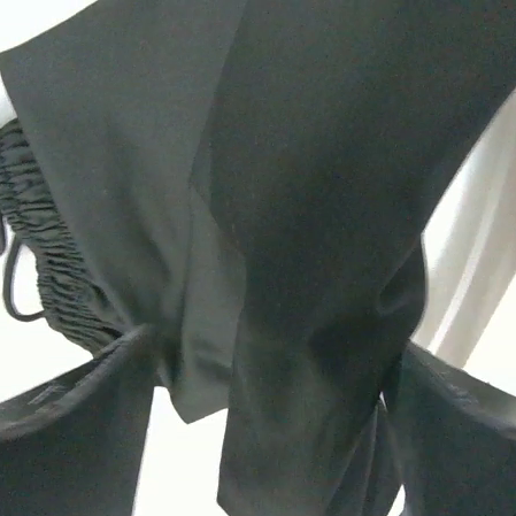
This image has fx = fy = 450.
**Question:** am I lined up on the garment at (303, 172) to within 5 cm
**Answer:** yes

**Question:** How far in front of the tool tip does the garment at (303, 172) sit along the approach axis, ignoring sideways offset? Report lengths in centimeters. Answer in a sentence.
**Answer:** That'd be 4.6 cm.

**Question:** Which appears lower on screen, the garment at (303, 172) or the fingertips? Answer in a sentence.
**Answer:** In the image, the fingertips appear lower than the garment at (303, 172).

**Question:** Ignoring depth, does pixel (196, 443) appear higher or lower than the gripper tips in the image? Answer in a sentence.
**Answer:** In the image, pixel (196, 443) appears lower than the gripper tips.

